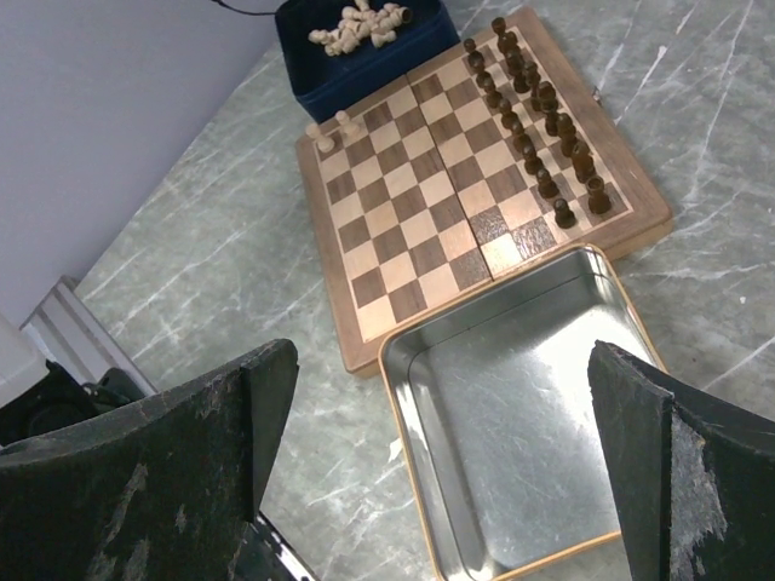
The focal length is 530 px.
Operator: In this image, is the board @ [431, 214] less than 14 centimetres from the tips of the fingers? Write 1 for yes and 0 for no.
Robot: 0
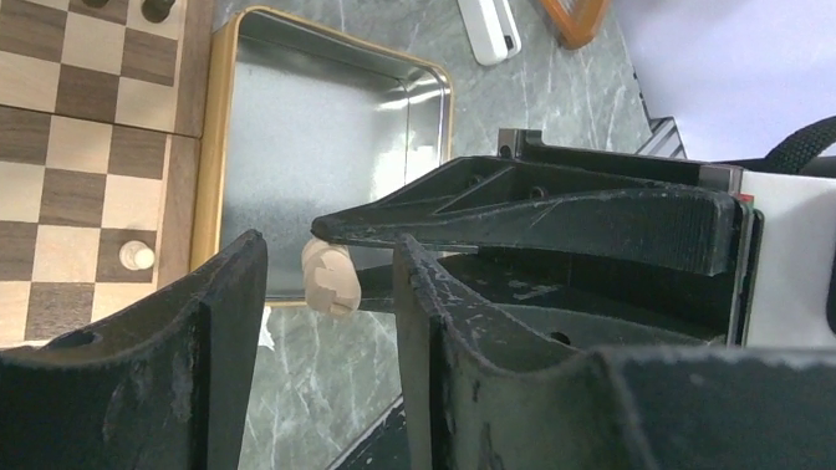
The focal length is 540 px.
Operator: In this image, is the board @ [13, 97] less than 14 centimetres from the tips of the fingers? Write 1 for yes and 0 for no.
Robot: 0
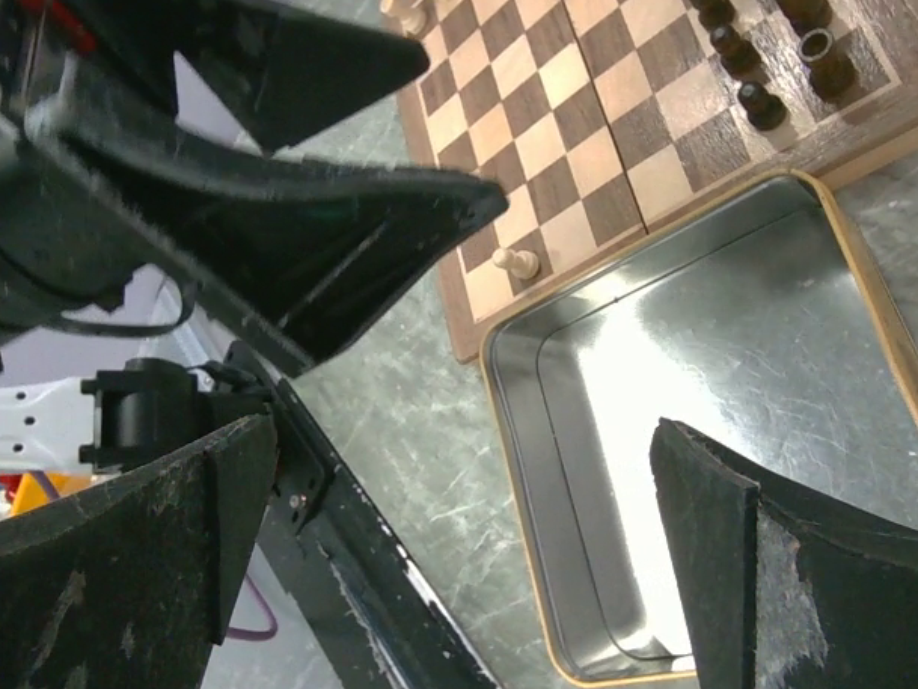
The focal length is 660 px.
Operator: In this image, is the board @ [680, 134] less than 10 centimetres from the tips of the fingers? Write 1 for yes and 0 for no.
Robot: 0
